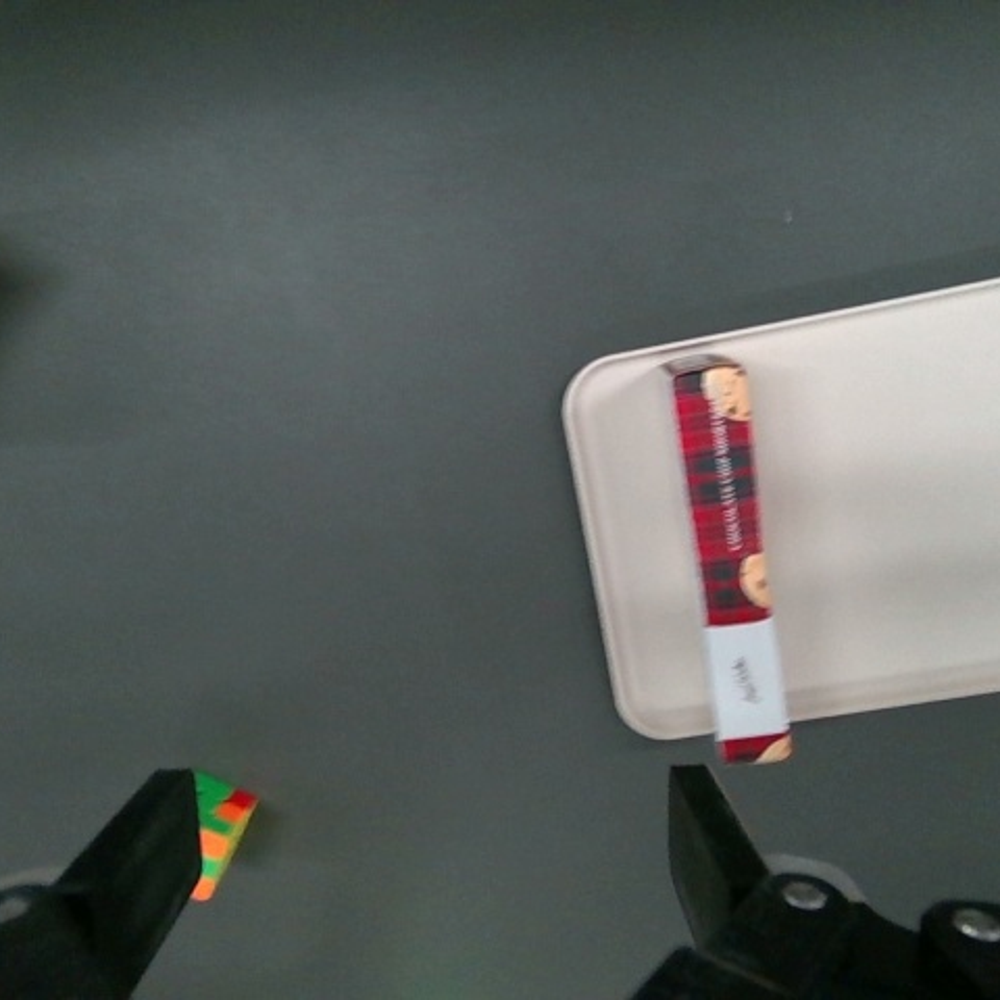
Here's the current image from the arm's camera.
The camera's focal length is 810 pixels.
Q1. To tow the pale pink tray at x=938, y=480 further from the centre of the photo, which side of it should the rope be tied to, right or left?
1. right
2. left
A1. 1

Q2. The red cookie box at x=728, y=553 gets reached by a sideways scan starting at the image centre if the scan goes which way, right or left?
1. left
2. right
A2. 2

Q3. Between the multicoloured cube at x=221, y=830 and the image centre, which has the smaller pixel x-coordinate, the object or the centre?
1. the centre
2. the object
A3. 2

